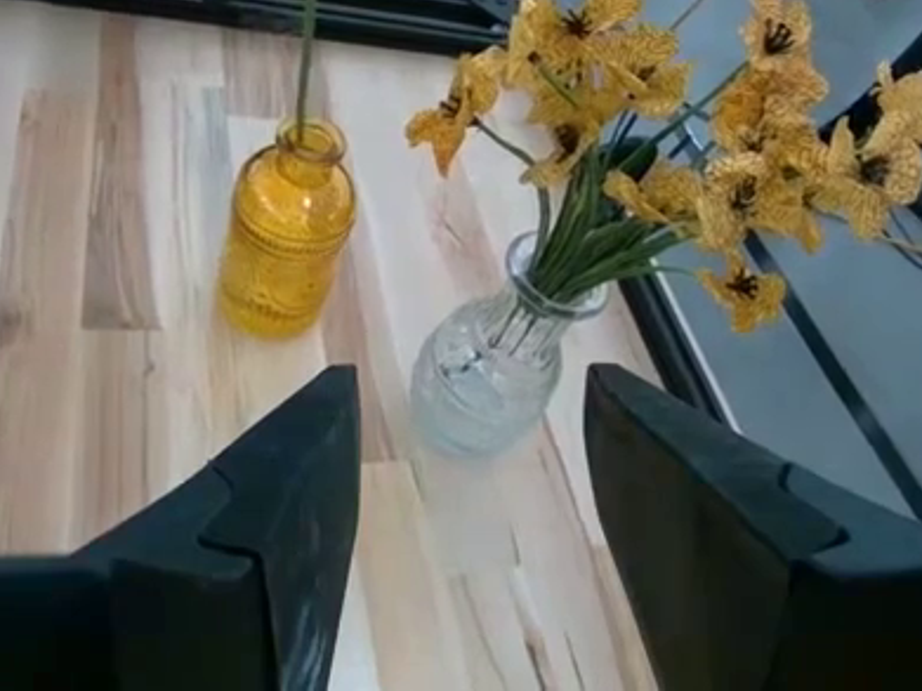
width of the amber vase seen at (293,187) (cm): 6
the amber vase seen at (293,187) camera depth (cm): 38
